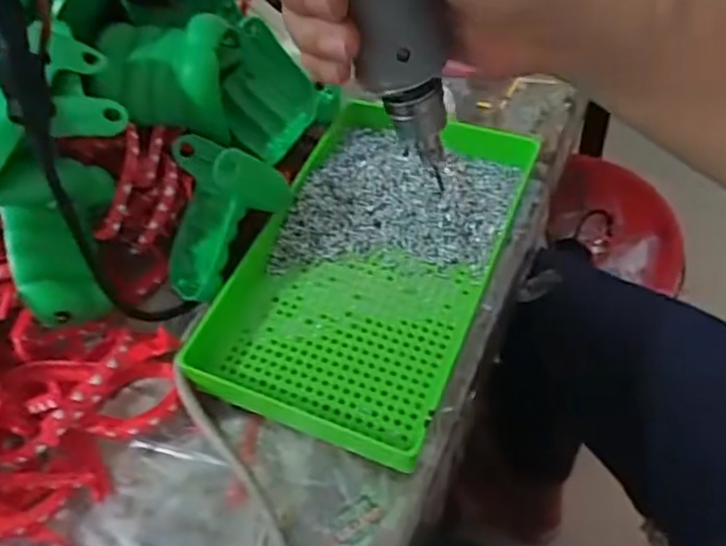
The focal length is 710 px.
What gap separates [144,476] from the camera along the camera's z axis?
41.2cm

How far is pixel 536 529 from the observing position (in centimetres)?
106.1

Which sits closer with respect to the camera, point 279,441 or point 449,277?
point 279,441

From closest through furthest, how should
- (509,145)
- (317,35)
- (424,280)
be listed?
1. (317,35)
2. (424,280)
3. (509,145)

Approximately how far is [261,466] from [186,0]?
1.220ft

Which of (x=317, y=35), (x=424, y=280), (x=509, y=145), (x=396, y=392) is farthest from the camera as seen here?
(x=509, y=145)

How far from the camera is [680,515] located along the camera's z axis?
47.1 cm

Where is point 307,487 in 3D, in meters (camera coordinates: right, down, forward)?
(-0.031, 0.120, 0.395)

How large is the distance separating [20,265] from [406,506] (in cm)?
25.7

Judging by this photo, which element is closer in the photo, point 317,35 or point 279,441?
point 317,35

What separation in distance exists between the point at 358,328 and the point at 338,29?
242 millimetres

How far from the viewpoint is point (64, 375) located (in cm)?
43.6

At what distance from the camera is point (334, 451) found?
0.403m

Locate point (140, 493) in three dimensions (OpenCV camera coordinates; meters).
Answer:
(-0.128, 0.127, 0.405)

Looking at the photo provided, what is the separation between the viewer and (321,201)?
48.9 centimetres

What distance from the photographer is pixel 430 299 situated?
449mm

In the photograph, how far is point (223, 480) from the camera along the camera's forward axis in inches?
15.83

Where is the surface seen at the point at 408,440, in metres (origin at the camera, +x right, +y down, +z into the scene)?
(0.026, 0.094, 0.398)

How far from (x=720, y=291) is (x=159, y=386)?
0.801 meters

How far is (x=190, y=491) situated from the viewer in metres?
0.402

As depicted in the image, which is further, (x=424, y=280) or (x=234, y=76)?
(x=234, y=76)

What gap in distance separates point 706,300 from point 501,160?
1.939ft

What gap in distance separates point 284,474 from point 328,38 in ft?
0.837
